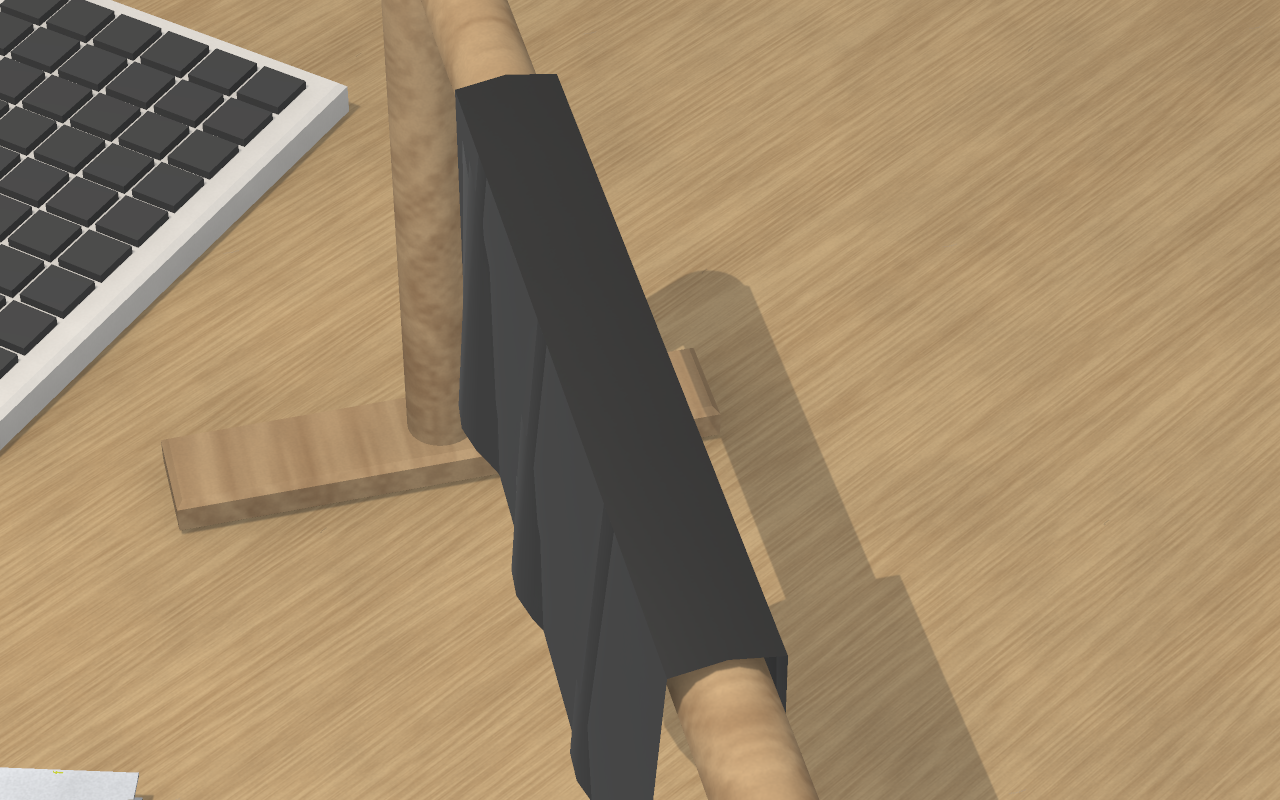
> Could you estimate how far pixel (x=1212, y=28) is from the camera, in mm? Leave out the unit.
1170
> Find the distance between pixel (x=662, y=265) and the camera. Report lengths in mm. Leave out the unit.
1080
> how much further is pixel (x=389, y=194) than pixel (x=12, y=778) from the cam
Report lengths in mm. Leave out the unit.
194
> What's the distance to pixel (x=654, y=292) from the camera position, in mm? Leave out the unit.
1071
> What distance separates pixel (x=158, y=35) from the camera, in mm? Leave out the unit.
1142
